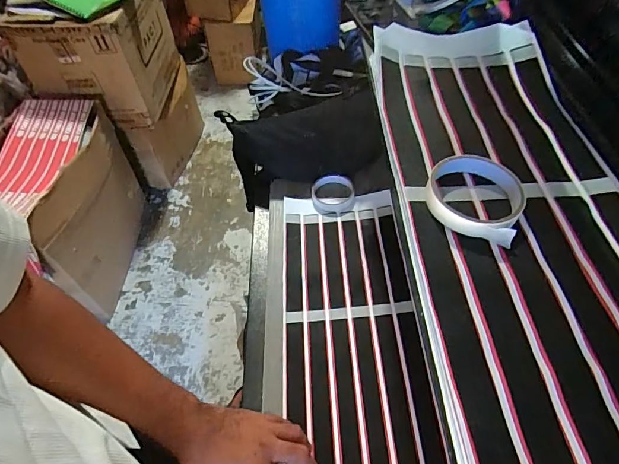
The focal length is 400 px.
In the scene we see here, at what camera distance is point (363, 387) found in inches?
22.72

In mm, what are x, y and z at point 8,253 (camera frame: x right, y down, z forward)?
(-247, 18, 335)

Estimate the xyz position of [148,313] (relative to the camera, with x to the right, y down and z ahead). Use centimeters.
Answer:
(-61.8, 31.4, 154.6)

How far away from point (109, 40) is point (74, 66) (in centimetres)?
18.5

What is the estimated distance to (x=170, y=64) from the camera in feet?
5.917

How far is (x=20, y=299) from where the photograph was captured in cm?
36.0

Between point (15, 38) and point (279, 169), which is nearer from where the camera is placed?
point (279, 169)

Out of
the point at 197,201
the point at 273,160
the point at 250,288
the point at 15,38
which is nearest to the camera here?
the point at 250,288

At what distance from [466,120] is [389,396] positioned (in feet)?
1.282

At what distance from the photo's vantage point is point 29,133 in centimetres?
141.8

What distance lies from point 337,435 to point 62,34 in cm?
152.7

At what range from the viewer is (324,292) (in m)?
0.658

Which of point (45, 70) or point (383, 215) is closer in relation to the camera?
point (383, 215)

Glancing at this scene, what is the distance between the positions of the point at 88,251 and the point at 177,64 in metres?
0.973

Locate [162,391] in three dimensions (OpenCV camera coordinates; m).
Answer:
(-0.156, 0.171, 0.429)

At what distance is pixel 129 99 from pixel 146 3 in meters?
0.398

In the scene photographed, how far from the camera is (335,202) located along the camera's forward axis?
0.772 meters

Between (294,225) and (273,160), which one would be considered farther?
(273,160)

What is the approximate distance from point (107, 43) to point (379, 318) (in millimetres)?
1353

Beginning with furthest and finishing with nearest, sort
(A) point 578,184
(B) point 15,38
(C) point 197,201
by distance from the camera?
(C) point 197,201
(B) point 15,38
(A) point 578,184

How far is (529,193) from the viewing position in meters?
0.370

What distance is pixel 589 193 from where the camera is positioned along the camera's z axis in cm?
37.2

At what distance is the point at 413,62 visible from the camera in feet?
1.612
